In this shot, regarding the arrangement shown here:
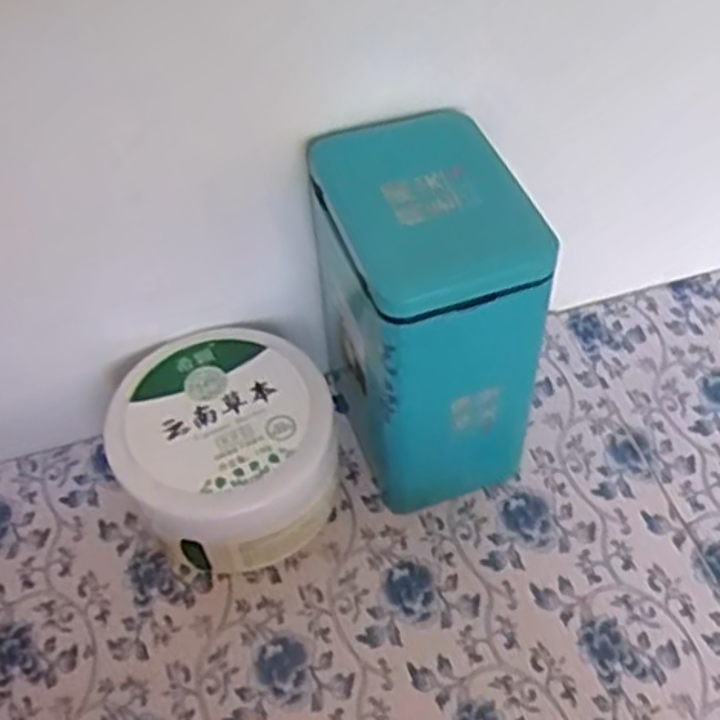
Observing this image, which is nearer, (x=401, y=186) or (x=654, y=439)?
(x=401, y=186)

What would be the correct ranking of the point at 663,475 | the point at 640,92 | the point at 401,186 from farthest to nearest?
the point at 640,92
the point at 663,475
the point at 401,186

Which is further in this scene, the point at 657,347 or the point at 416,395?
the point at 657,347

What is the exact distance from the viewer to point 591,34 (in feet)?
1.35

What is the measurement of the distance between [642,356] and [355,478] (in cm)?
15.7

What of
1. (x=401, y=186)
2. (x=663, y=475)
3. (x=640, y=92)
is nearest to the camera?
(x=401, y=186)

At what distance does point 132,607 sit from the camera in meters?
0.38

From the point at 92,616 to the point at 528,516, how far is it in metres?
0.19

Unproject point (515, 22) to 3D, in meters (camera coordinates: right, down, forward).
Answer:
(0.064, -0.140, 0.387)

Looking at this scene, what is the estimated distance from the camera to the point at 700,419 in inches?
17.10

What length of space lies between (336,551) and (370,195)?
0.509ft

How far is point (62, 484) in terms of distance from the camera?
1.367 ft

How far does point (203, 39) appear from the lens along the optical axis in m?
0.31

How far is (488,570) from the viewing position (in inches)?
15.21

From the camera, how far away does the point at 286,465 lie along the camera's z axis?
358 millimetres

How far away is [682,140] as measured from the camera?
0.50 metres

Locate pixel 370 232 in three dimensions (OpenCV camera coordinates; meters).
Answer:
(0.004, -0.043, 0.317)

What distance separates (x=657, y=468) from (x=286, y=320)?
179mm

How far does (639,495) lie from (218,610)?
187 millimetres

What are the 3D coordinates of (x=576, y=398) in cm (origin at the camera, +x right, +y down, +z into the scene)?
(10.2, 1.8, 44.0)

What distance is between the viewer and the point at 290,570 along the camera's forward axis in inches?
15.31

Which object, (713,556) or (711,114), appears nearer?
(713,556)
